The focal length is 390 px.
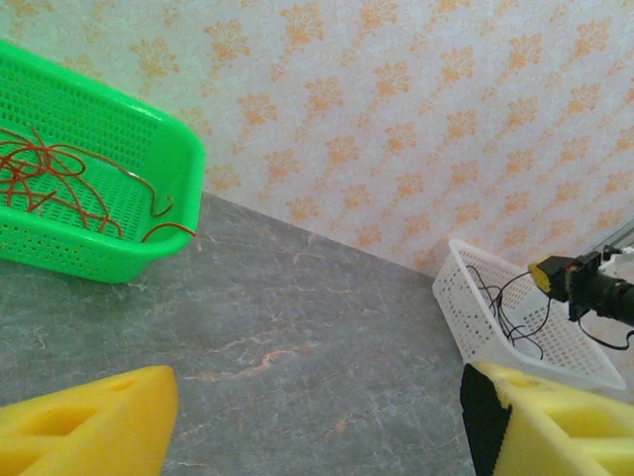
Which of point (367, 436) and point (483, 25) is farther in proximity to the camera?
point (483, 25)

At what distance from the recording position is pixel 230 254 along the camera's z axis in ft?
1.80

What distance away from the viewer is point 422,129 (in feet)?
1.96

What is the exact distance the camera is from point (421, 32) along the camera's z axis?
0.50 metres

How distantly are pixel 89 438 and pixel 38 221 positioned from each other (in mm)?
311

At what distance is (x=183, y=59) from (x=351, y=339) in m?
0.43

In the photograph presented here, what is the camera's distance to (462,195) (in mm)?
694

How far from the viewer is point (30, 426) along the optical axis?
0.07 m

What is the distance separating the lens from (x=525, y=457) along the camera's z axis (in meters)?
0.07

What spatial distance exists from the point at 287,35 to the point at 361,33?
0.09 metres

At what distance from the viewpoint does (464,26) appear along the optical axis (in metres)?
0.50

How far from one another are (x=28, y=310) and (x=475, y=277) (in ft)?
2.48

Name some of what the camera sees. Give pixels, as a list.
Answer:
- red cables (50, 178)

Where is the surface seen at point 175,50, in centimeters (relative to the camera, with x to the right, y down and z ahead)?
(-16.9, -23.4, 47.9)

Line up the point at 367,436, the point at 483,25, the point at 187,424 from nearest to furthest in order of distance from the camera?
the point at 187,424, the point at 367,436, the point at 483,25

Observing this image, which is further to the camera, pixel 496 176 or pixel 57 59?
pixel 496 176

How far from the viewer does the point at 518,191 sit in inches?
27.77

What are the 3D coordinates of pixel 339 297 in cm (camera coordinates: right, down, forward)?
(4.2, 9.2, 61.0)
